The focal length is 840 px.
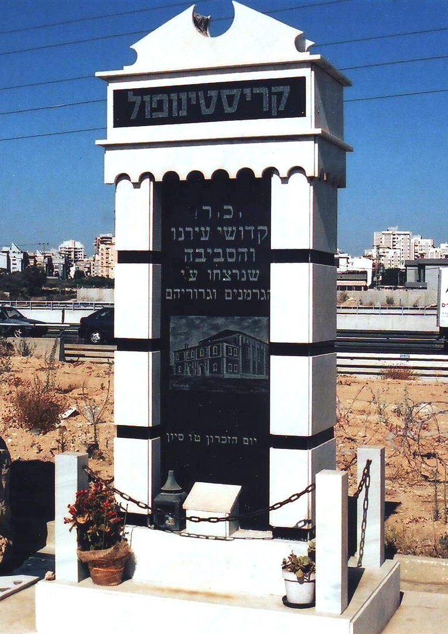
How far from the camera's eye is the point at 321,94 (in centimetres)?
804

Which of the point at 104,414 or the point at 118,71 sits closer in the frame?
the point at 118,71

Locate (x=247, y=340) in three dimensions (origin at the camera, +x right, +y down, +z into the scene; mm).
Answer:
(233, 236, 8352)

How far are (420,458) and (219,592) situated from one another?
6.09 metres

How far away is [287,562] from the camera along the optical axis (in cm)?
748

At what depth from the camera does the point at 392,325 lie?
3991 cm

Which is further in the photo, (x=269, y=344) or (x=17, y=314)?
(x=17, y=314)

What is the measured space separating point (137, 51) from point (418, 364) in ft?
54.8

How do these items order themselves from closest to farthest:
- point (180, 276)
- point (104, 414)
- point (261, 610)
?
point (261, 610) < point (180, 276) < point (104, 414)

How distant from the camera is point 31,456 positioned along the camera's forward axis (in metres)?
13.5

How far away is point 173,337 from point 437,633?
12.4 feet

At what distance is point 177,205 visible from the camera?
339 inches

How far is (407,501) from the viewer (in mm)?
11250

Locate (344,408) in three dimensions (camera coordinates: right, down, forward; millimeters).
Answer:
(2302, 1740, 15914)

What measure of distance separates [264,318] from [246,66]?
2.45 metres

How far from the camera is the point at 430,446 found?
1358 centimetres

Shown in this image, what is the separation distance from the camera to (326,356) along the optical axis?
27.6 feet

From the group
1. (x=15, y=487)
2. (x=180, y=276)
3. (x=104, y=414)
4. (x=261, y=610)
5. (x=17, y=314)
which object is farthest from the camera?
(x=17, y=314)

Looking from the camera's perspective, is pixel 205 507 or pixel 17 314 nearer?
pixel 205 507

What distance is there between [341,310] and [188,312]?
126 ft

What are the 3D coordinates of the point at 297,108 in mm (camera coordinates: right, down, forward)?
(692, -1979, 7922)

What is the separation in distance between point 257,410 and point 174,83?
3371 millimetres

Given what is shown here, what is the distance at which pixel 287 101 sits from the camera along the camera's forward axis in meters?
7.95
